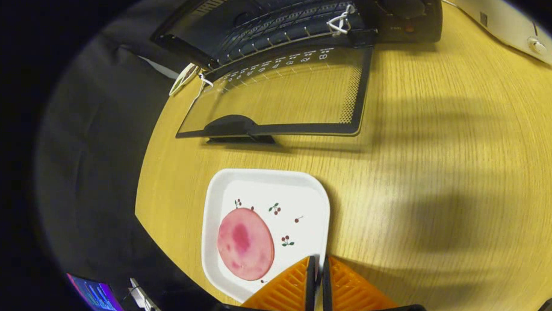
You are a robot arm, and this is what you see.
Q1. How far away does the table located at (476, 169) sit from the point where this was shot?
A1. 0.088 meters

Q2. which one closer to camera, the spot at pixel (259, 300) or the handle located at (233, 126)?
A2. the spot at pixel (259, 300)

Q3. Which sits closer to the camera, the spot at pixel (176, 85) or the white square plate located at (295, 199), in this frame?
A3. the white square plate located at (295, 199)

